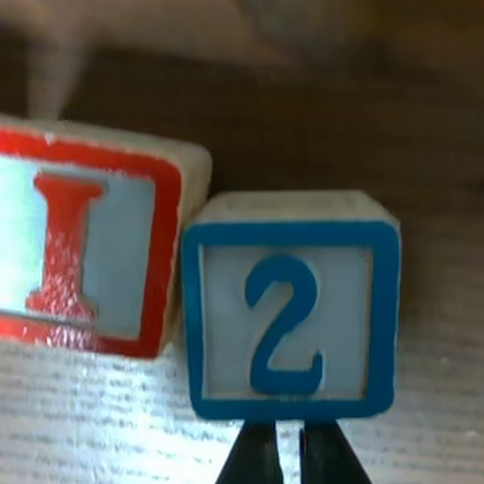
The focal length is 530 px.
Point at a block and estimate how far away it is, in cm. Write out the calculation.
Location: (292, 253)
Opposite edges: (185, 305), (397, 305)
Apparent size = 397 − 185 = 212 px
Actual size ≈ 2.9 cm
Depth = focal length × actual size / apparent size = 530 × 2.9 / 212 = 7.2 cm
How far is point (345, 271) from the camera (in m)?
0.072
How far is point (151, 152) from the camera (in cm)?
6.9
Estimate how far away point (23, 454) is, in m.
0.112
